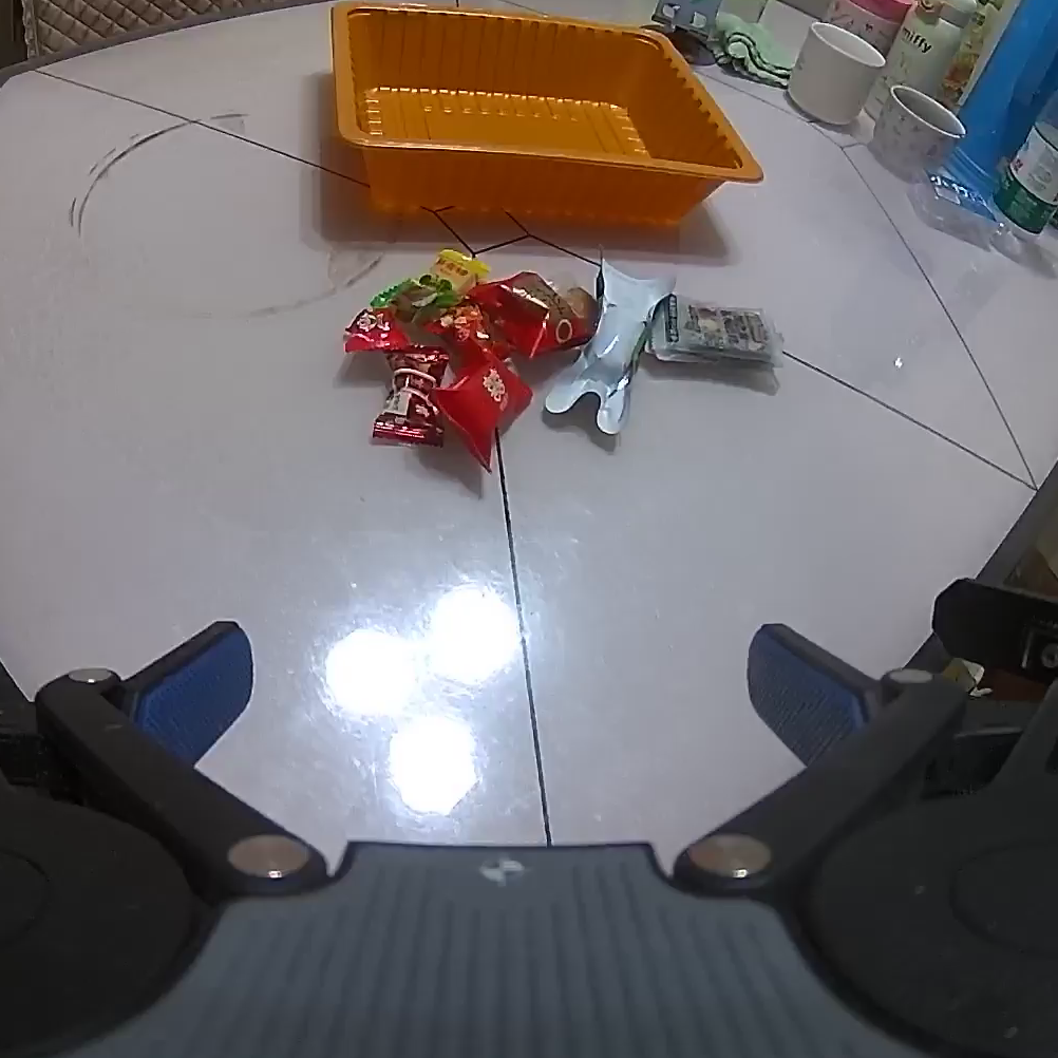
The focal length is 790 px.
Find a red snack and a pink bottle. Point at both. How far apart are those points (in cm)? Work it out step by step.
Red snack: pixel (417, 369), depth: about 39.2 cm
Pink bottle: pixel (869, 1), depth: about 68.7 cm
Offset across the image: about 61.8 cm
Depth offset = 68.7 - 39.2 = 29.5 cm
Straight-line distance = sqrt(offset across the image^2 + depth offset^2) = sqrt(61.8^2 + 29.5^2) = 68.5 cm
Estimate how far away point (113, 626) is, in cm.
30.0
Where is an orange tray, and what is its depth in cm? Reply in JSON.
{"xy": [465, 107], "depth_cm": 58.3}
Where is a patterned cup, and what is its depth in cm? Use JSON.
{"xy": [917, 135], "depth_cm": 64.3}
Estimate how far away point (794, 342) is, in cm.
49.3
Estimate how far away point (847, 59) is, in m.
0.649
